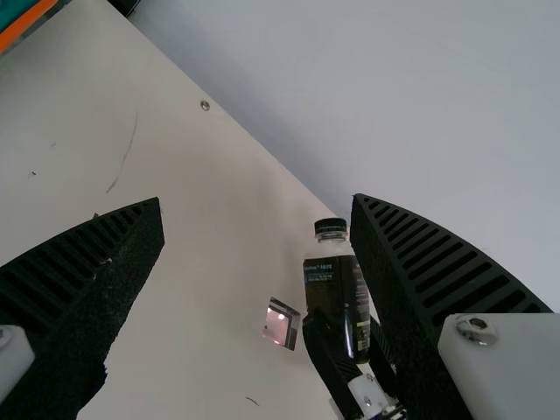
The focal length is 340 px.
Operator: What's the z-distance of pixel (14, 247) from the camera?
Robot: 26.6 cm
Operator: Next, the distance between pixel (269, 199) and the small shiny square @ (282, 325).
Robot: 17.8 cm
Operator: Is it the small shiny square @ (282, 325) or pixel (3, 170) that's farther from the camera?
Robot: The small shiny square @ (282, 325)
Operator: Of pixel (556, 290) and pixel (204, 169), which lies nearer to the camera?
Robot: Pixel (204, 169)
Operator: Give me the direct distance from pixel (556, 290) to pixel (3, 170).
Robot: 89.5 cm
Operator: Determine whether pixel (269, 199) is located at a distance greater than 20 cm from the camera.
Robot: Yes
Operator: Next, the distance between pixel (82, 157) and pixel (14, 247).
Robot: 10.1 cm
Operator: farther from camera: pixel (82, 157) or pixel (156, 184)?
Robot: Pixel (156, 184)
